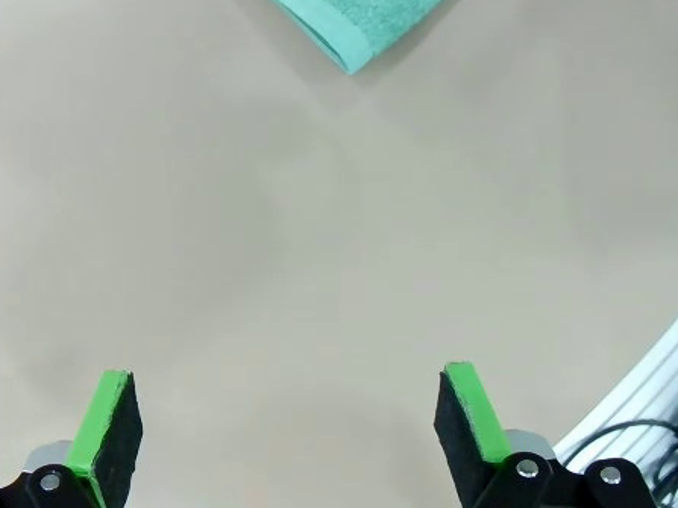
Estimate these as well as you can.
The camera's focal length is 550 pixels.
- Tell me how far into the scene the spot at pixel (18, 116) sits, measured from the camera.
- 12.1 in
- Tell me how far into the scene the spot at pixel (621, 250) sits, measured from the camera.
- 13.9 in
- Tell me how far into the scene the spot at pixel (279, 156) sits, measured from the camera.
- 12.8 in
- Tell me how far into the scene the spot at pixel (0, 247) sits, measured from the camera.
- 12.7 in
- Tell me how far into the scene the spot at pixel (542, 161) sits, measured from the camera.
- 13.3 in
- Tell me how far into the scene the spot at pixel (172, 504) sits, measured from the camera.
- 14.4 in
